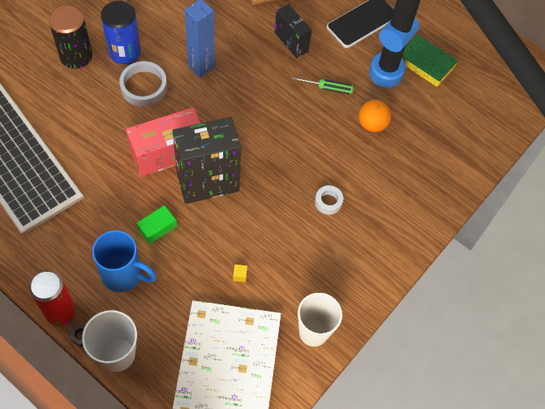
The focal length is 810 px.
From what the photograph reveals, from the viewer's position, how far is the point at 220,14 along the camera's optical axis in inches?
66.81

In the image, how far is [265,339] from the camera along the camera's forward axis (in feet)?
4.469

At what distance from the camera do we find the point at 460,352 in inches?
91.80

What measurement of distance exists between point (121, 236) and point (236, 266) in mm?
209

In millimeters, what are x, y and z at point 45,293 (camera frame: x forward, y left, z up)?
(1264, 359, -140)

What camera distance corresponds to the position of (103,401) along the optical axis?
2.212 metres

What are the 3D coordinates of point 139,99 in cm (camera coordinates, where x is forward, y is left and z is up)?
(156.4, 26.0, 20.4)

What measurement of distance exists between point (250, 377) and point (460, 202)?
52.5 cm

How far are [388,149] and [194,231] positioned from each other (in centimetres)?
41.3

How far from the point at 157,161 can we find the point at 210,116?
0.161m

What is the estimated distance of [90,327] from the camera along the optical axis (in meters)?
1.289

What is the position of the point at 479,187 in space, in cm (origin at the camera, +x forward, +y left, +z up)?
(154.6, -39.5, 3.3)

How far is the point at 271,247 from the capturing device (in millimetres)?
1466

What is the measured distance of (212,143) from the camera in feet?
4.476

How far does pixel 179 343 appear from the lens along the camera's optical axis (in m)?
1.378

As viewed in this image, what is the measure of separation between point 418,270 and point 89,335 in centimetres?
59.1

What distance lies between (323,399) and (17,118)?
1.185 metres

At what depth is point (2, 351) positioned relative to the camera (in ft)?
3.411

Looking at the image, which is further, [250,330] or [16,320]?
[16,320]
